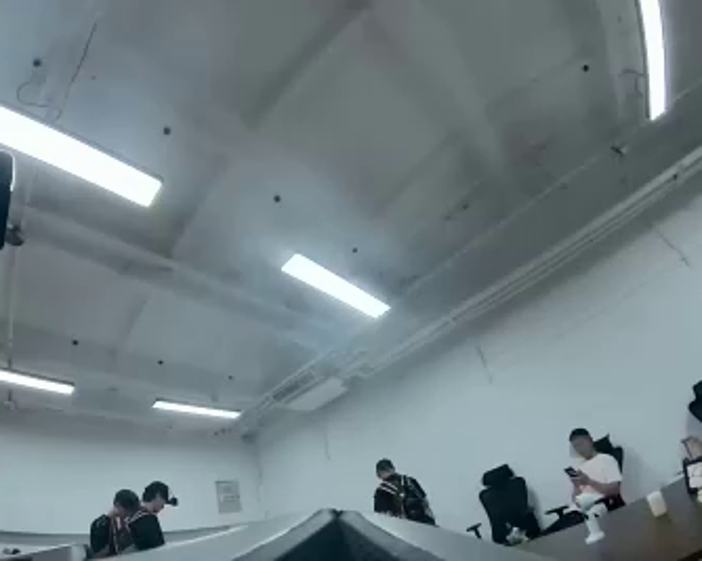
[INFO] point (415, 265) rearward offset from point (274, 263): 73 centimeters
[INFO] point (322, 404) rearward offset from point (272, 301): 95 centimeters
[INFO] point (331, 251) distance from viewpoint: 348 centimeters
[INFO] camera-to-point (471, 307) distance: 330 centimeters
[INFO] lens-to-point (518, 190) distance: 361 centimeters
